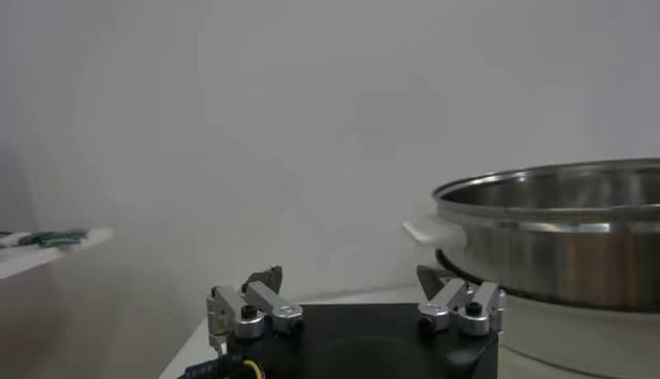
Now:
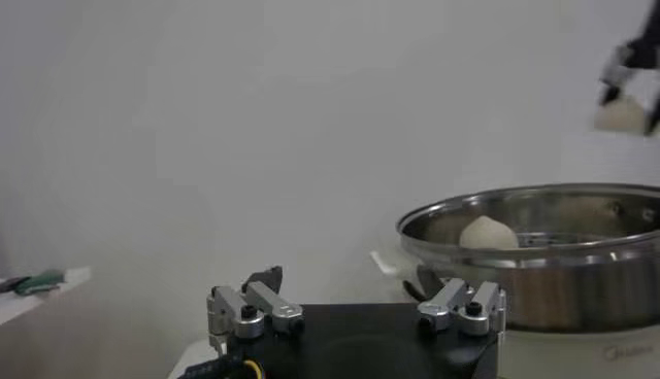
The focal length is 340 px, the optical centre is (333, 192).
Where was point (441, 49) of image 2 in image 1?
[485, 18]
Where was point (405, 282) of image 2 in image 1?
[439, 254]
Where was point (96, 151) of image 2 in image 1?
[124, 115]
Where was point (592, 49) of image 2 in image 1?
out of view
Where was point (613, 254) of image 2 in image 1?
out of view
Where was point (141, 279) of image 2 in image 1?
[162, 246]
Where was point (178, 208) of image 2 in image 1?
[202, 176]
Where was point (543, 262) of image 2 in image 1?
[608, 226]
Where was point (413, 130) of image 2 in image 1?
[448, 105]
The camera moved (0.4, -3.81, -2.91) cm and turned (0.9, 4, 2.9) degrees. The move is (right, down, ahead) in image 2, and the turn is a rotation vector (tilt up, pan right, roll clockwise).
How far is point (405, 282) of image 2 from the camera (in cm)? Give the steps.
Same point in image 1: (439, 254)
Lens distortion: small
Without the rotation = (439, 254) rotated by (-0.9, -4, -2.9) degrees = (417, 254)
Shift in y = 254 - 282 = -28 px
Pixels from centre = 254 - 192 = 62 px
Depth = (focal length * move down - pixels from centre * move ahead) / shift = (340 * (-3.81) - 62 * (-2.91)) / (-28) = (-1295.4 - (-180.42)) / (-28) = -1114.98 / (-28) = 39.8 cm
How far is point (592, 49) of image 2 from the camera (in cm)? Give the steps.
Same point in image 1: out of view, so can't triangulate
Estimated depth ~ 69.0 cm
